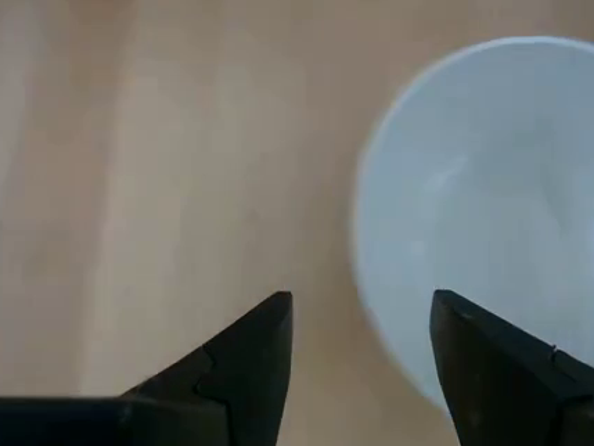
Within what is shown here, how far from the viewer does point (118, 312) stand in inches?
8.36

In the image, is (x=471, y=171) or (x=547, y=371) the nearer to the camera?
(x=547, y=371)

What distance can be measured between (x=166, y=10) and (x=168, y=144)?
75 millimetres

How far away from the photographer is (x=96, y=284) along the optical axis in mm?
214

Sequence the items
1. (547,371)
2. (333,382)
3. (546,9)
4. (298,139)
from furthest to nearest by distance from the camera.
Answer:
1. (546,9)
2. (298,139)
3. (333,382)
4. (547,371)

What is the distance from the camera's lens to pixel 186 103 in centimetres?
23.2

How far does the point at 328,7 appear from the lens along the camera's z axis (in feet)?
0.81

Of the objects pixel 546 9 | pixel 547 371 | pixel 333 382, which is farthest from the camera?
pixel 546 9

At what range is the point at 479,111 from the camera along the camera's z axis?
20.0 centimetres

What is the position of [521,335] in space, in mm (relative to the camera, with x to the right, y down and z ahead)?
(38, 19, 74)

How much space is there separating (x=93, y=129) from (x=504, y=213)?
0.21m

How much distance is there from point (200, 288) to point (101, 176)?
0.07 m

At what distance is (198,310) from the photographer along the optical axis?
0.21m

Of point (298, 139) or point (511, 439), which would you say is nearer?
point (511, 439)

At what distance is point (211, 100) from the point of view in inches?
9.17

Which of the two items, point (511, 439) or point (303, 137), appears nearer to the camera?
point (511, 439)

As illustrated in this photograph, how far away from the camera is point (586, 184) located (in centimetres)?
21.6

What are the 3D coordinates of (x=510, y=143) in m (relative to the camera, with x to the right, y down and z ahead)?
(0.110, -0.041, 0.226)

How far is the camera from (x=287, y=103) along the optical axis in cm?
23.5

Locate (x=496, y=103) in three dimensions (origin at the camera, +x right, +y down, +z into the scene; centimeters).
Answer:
(8.9, -5.4, 19.6)

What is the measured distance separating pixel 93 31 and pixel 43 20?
1.02 inches

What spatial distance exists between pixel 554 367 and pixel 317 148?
0.18 meters

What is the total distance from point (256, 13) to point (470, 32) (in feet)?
0.39
